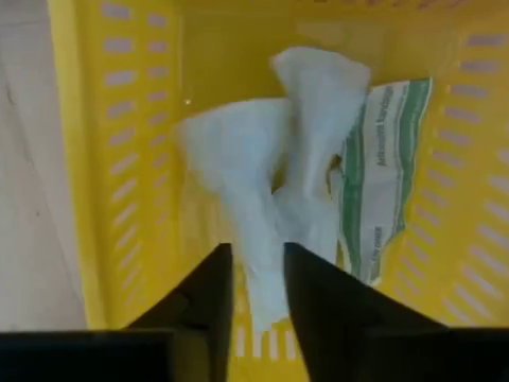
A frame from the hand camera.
If the green-printed packet seen at (379, 175) were picked up and set down at the yellow tray seen at (84, 159), which way would it have moved across the image: left or right?
left
The green-printed packet seen at (379, 175) is the target. Which way does the white crumpled packet seen at (247, 171) have to move in the image to reach it, right or left?
right
